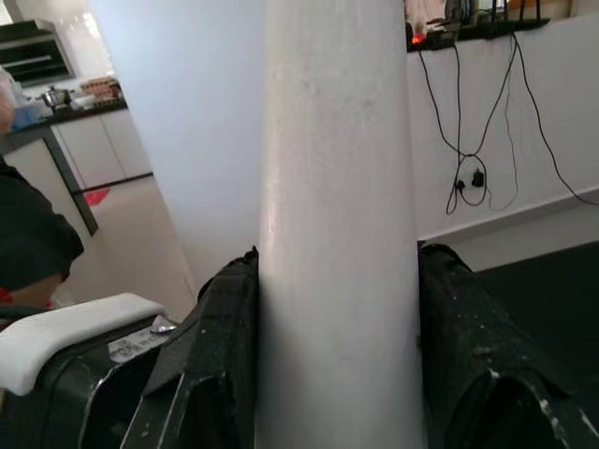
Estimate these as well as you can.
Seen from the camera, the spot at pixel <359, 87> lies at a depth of 7.8 centimeters.
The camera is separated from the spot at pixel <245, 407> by 6.7 centimeters.
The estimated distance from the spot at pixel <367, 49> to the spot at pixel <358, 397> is 7.0 centimeters.
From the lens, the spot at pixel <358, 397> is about 7.2 centimeters away.
